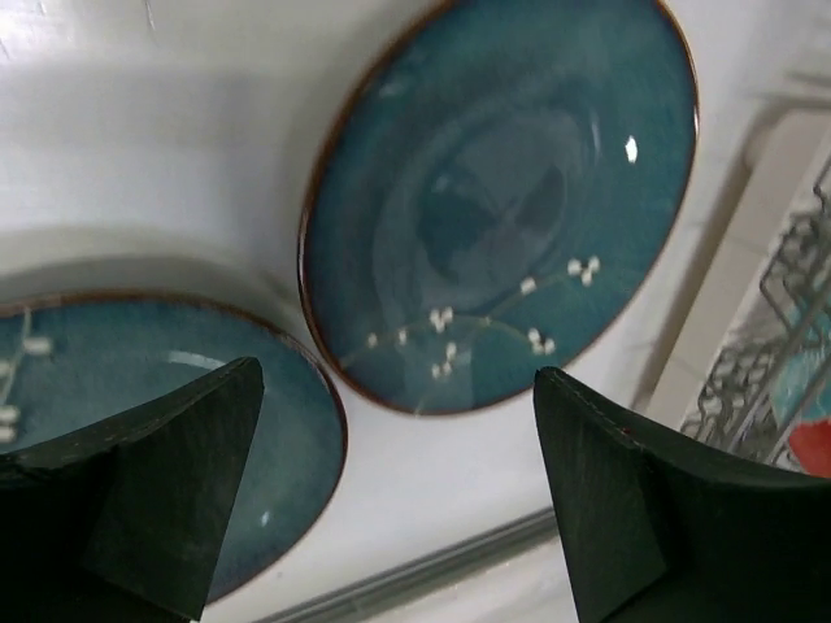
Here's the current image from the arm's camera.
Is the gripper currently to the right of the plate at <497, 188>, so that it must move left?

No.

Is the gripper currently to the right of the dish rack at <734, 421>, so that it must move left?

No.

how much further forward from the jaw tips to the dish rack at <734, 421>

12.1 cm.

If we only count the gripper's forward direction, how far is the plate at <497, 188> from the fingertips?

11.8 cm.

